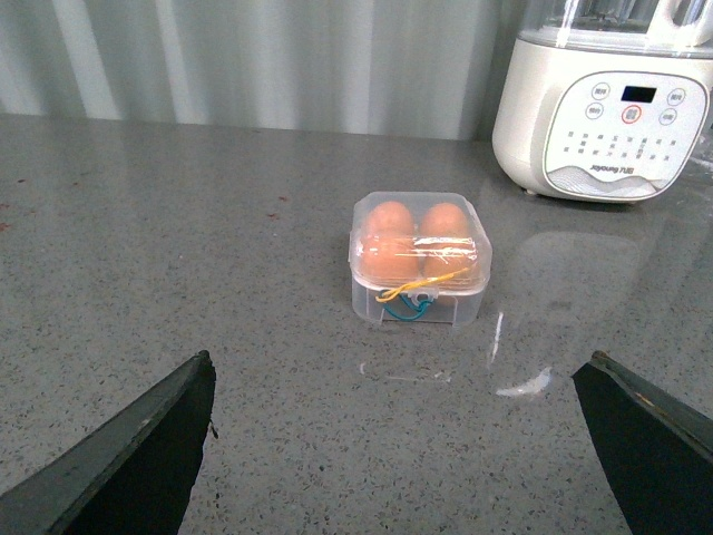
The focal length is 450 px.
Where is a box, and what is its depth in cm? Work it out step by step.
Position in the image: (419, 245)
Endpoints: (349, 254), (490, 262)
Apparent size = sqrt((490 - 349)**2 + (262 - 254)**2) = 141 px
True size ~ 10.0 cm
Depth = focal length * true size / apparent size = 450 * 10.0 / 141 = 31.9 cm
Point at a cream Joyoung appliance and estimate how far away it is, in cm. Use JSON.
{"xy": [603, 112], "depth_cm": 45.7}
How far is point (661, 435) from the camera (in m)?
0.08
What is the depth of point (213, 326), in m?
0.32
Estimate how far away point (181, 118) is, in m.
0.76
